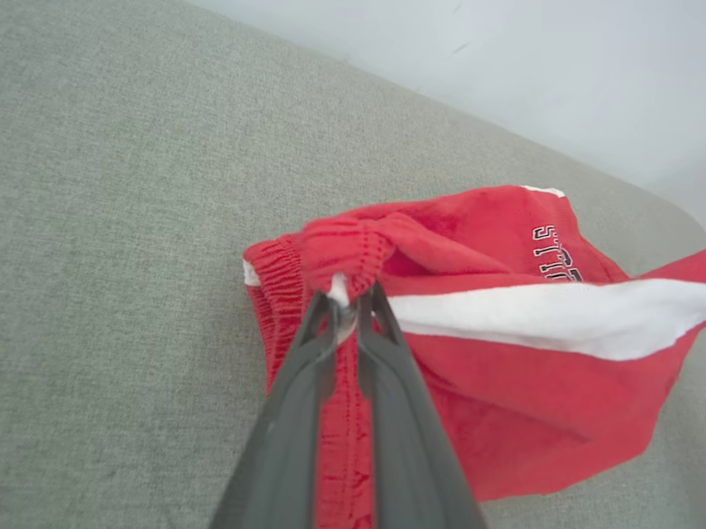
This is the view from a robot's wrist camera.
Operator: Give me the depth of pixel x=113, y=247. I need it in meters. Tell me briefly.
Robot: Approximately 0.15 meters.
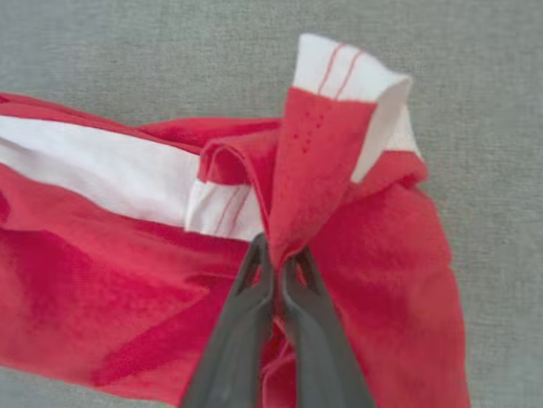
Operator: Give me the depth of pixel x=5, y=77. I need it in meters. Tell me briefly.
Robot: Approximately 0.19 meters.
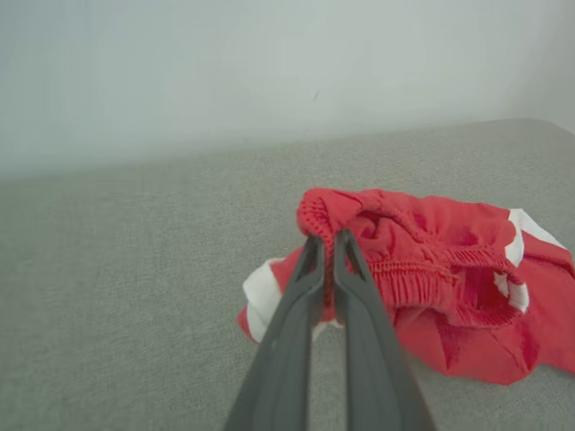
Operator: Give me the depth of pixel x=324, y=352. I need it in meters. Tell me briefly.
Robot: Approximately 0.20 meters.
